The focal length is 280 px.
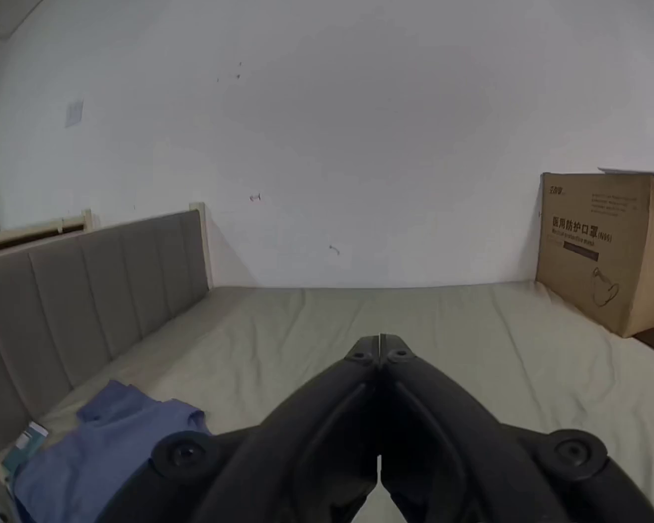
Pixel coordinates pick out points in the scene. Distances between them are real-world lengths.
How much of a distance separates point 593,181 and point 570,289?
0.426 m

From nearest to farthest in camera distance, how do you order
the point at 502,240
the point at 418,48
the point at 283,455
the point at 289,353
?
the point at 283,455 < the point at 289,353 < the point at 418,48 < the point at 502,240

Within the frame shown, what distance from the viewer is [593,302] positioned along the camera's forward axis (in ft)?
2.176

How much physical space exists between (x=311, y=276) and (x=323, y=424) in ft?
3.784

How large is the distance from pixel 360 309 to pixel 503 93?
3.488 ft

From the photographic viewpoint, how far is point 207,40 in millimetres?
993

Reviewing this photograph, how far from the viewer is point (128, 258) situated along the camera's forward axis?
2.446 feet

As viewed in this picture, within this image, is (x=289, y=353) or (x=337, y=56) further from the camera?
(x=337, y=56)

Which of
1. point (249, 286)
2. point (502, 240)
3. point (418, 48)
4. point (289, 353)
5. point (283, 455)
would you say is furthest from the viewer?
point (249, 286)

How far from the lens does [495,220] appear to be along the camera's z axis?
1.040 metres

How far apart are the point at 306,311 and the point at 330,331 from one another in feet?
0.534

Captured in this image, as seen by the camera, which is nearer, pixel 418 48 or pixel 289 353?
pixel 289 353

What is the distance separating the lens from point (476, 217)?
1050 millimetres

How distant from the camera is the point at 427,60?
2.924ft

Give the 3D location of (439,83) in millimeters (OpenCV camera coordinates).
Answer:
(433, -715, 914)

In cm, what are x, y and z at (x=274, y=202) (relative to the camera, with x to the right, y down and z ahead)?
(-22.5, -23.9, 115.7)

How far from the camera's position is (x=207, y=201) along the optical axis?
3.937 feet

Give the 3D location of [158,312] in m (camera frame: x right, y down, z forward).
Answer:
(-0.587, 0.189, 0.882)

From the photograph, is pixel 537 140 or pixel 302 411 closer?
pixel 302 411

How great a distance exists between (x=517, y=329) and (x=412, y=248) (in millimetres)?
539

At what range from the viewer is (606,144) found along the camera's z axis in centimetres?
82.3

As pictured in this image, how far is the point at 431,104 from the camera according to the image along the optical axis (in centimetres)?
94.7

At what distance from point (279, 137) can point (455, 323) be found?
37.83 inches
